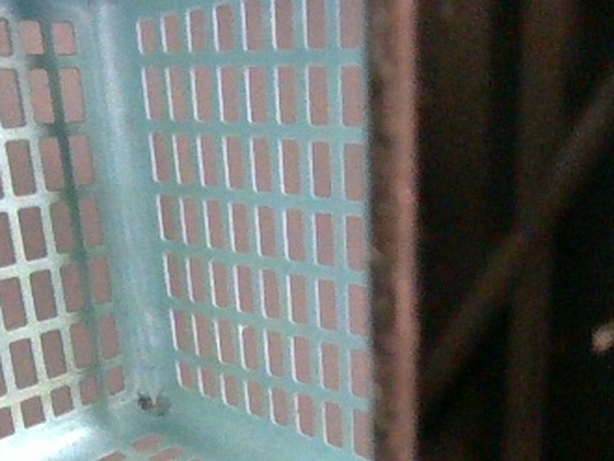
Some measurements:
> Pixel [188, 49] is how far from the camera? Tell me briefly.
About 30.9 centimeters.
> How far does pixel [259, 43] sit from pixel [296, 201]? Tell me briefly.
Straight line: 5.9 centimeters.
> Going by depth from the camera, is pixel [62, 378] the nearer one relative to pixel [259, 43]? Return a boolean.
False
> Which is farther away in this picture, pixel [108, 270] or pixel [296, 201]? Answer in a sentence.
I think pixel [108, 270].
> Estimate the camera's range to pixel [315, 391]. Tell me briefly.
Looks like 30.3 centimeters.
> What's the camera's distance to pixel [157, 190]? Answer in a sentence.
I'd say 34.0 centimeters.
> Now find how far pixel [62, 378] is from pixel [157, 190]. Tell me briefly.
Looks like 9.7 centimeters.
